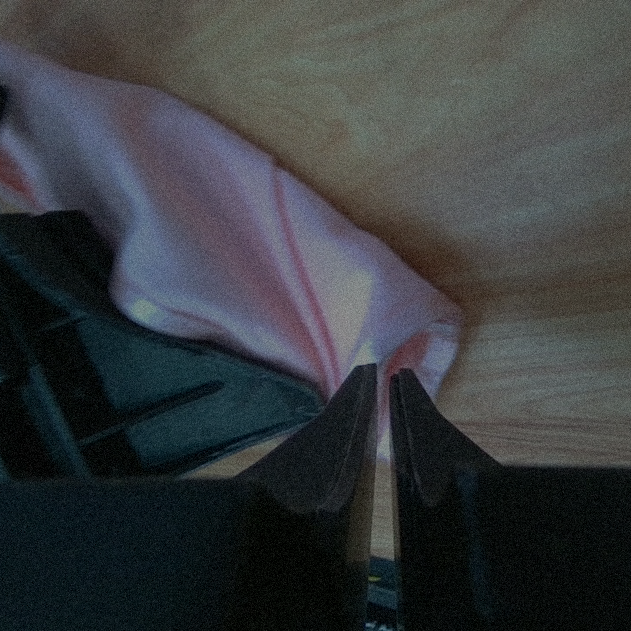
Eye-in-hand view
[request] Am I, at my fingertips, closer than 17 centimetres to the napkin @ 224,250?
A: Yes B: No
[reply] A
